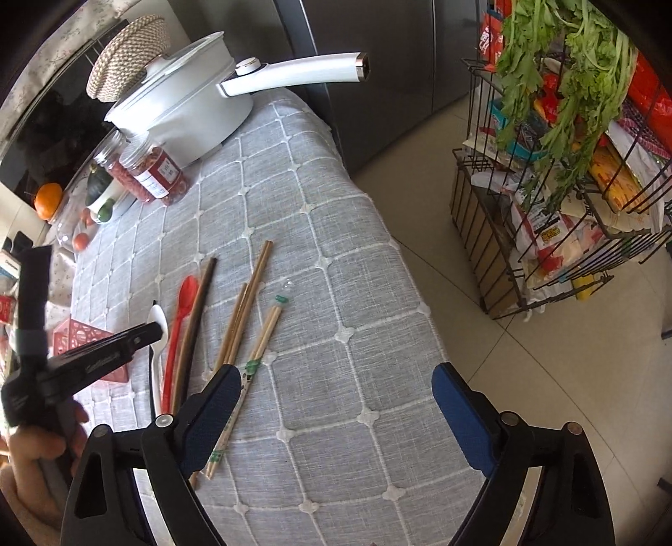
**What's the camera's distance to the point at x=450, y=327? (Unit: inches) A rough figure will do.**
Looks like 20 in.

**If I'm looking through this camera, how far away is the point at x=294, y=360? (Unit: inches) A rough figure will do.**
Looks like 8 in.

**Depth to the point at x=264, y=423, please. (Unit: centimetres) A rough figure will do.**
The depth is 20 cm.

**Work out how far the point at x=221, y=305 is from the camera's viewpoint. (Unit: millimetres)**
Somewhere near 249 mm.

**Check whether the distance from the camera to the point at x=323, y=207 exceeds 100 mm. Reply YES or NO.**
YES

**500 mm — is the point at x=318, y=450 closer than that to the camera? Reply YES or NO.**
YES

